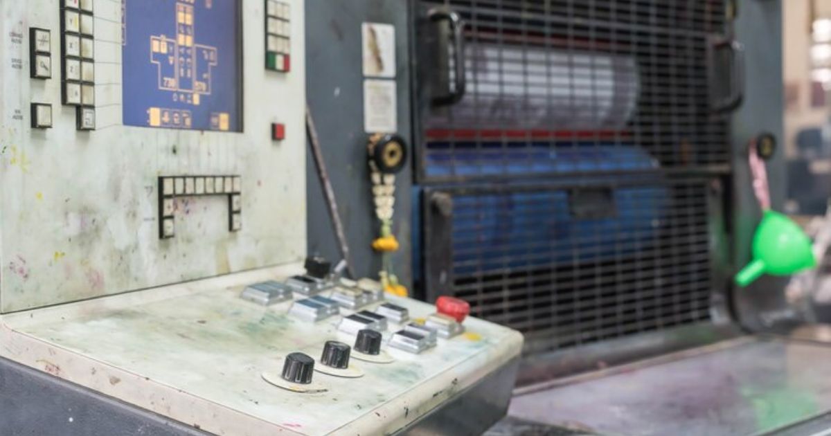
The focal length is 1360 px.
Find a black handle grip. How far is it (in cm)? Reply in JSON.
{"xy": [456, 51], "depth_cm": 245.8}
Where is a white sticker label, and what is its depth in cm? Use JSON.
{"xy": [379, 50], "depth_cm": 245.9}
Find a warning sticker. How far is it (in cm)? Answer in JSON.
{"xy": [379, 106], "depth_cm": 245.9}
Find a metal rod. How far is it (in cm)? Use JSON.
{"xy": [327, 190], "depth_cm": 235.3}
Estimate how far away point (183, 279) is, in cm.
199.5
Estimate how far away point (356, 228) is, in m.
2.434
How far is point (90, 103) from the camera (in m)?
1.850
